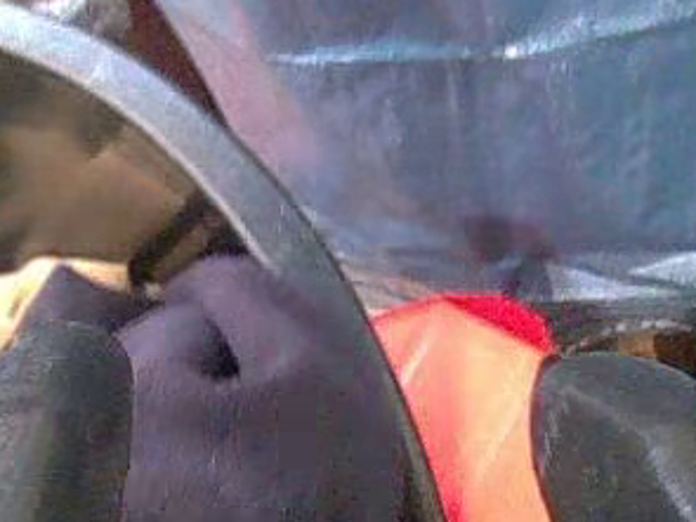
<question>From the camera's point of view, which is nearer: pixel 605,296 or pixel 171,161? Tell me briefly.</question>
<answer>The nearer one is pixel 171,161.</answer>
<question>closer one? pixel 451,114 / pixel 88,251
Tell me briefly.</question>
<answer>Pixel 88,251, by the look of it.</answer>
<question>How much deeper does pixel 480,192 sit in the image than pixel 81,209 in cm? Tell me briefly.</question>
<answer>Pixel 480,192 is farther by 23.0 cm.</answer>
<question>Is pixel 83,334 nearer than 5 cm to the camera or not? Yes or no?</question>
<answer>no</answer>
